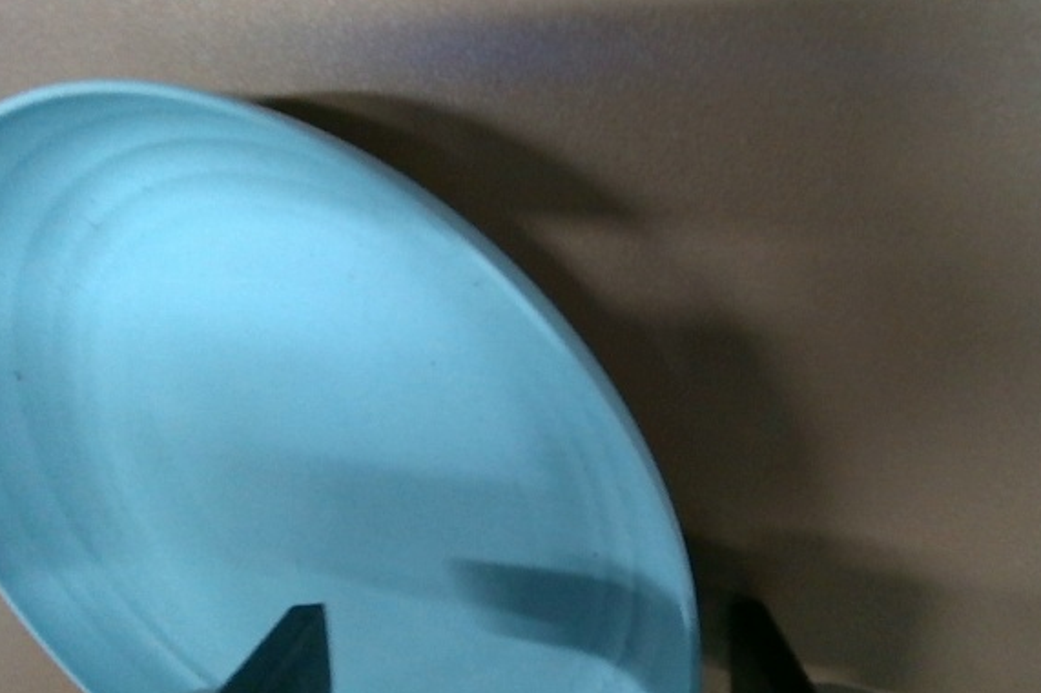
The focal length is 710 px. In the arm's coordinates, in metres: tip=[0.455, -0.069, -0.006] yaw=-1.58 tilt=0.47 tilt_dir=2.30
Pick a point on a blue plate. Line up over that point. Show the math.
Blue plate: pixel (316, 445)
Spot straight below the gripper: (530, 613)
Gap right in the picture: about -0.054 m
Gap up in the picture: about 0.035 m
Picture right, in the arm's axes = (cos(yaw), sin(yaw)) = (cos(-1.58), sin(-1.58)) = (-0.009, -1.000)
Picture up, in the arm's axes = (-sin(yaw), cos(yaw)) = (1.000, -0.009)
Move = gap right * picture right + gap up * picture up = -0.054 * (-0.009, -1.000) + 0.035 * (1.000, -0.009) = (0.035, 0.054) m
Goal = tip + move = (0.455, -0.069) + (0.035, 0.054) = (0.490, -0.015) m
Length of the move = sqrt(0.035^2 + 0.054^2) = 0.064 m
Already lined up (within 0.02 m)? 0.064 >= 0.02, so no
